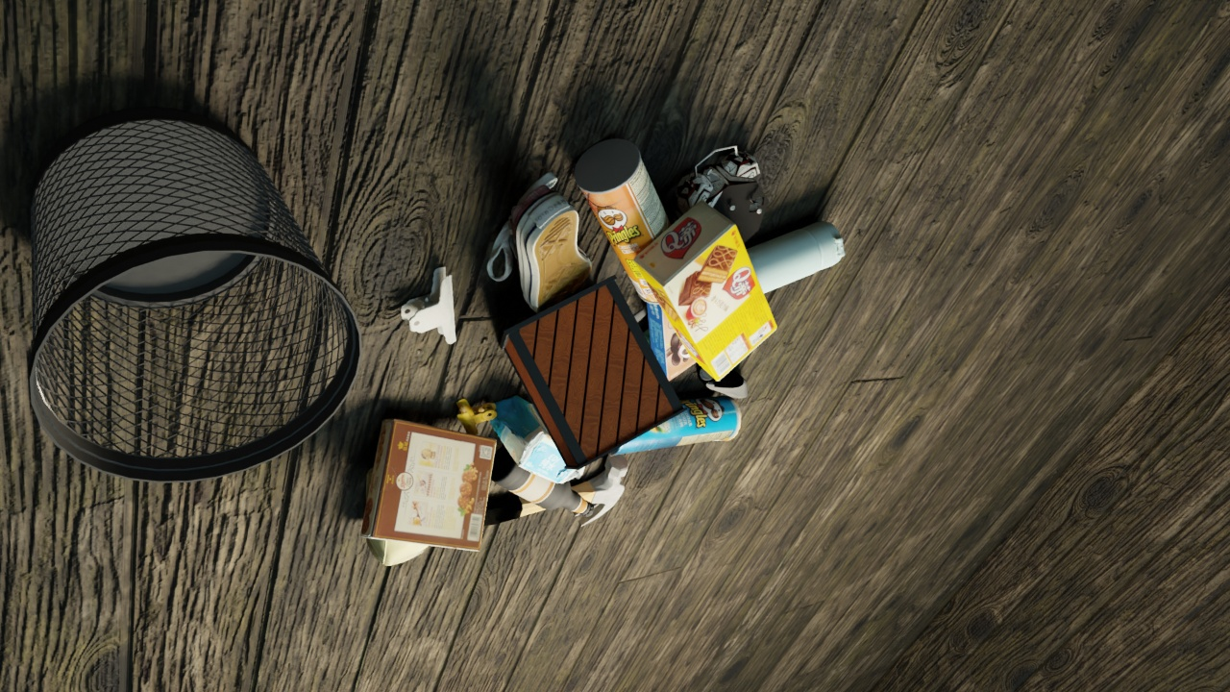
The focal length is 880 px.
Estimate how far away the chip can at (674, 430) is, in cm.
133.7
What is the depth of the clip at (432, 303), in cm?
99.2
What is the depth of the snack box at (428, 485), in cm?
108.9
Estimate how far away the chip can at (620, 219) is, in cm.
102.3
